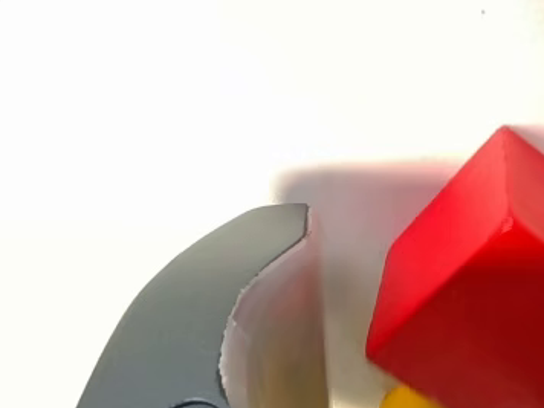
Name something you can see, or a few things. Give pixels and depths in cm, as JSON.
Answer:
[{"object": "red cube", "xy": [524, 289], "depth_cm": 9.4}]

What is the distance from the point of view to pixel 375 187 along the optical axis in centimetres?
13.3

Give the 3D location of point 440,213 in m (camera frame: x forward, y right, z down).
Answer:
(0.120, 0.034, 0.002)

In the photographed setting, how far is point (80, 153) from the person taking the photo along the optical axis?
0.491 feet

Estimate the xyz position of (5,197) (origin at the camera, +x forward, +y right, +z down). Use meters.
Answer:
(0.164, -0.071, -0.001)

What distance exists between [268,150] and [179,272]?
4.7 centimetres

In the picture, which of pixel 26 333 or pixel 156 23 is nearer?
pixel 156 23

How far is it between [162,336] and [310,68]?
6.5 centimetres

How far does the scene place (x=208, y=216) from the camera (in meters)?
0.15

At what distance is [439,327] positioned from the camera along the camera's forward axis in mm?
102

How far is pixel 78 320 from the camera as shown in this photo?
0.597ft

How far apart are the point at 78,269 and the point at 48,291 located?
1.6 cm

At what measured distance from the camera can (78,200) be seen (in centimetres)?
15.7

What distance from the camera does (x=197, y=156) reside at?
0.14 meters

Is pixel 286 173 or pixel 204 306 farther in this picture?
pixel 286 173

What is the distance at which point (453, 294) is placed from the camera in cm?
9.8

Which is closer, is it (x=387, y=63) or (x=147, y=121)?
(x=387, y=63)

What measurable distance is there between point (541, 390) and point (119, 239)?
0.11 meters
